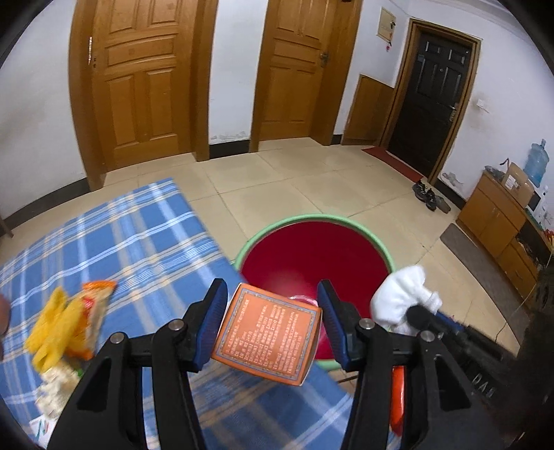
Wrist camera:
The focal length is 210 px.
Question: how far is it the orange carton at 268,338 to the blue checked cloth at 121,249
Answer in cm. A rough figure will do.
Answer: 25 centimeters.

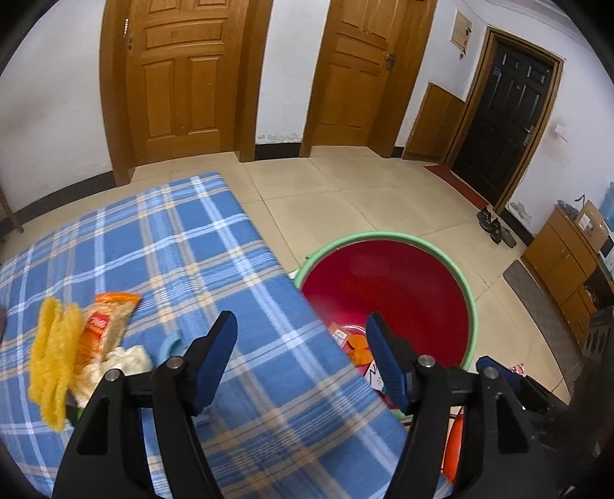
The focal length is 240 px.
Question: how far is it the plaid tablecloth at 172,245 to the orange snack wrapper at 109,320
Answer in cm. A rough figure will do.
Answer: 11 centimeters.

